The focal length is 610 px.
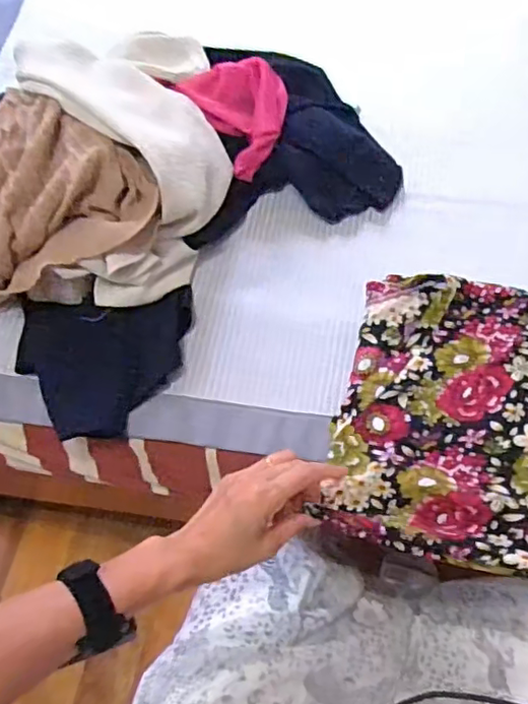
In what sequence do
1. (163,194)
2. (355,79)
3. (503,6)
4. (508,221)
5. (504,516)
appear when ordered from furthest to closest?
1. (503,6)
2. (355,79)
3. (508,221)
4. (163,194)
5. (504,516)

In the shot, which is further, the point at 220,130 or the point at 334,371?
the point at 220,130

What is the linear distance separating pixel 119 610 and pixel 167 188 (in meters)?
0.406

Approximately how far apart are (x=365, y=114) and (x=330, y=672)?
2.106 feet

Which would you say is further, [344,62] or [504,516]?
[344,62]

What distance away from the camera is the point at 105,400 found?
63.6 cm

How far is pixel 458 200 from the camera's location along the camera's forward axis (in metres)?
0.735

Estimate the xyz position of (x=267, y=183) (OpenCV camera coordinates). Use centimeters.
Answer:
(0.6, -19.3, 74.7)

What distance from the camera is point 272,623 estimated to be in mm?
533

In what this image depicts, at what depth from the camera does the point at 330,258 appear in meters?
0.721

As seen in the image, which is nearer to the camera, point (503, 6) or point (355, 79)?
point (355, 79)

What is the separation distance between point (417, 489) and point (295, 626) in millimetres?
170

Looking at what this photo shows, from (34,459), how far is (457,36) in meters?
0.759

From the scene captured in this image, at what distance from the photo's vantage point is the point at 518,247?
2.309 feet

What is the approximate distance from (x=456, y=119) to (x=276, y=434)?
1.539 ft

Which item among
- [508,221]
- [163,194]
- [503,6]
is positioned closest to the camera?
[163,194]

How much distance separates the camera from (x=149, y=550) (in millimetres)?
471

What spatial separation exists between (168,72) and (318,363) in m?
0.375

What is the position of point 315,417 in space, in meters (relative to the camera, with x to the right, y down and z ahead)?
(0.053, 0.068, 0.628)

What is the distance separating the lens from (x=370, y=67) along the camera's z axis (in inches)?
32.14

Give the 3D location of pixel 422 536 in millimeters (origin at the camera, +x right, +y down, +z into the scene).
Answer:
(137, 160, 508)

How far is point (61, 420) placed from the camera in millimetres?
630

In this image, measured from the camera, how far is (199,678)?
49.2 centimetres
